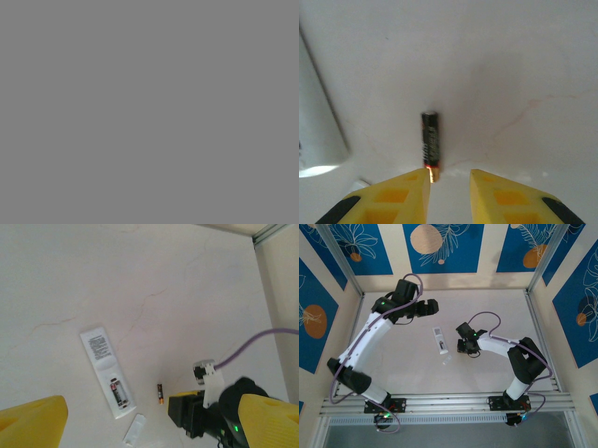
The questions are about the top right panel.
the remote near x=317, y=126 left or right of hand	Left.
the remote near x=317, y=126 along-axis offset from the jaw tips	30mm.
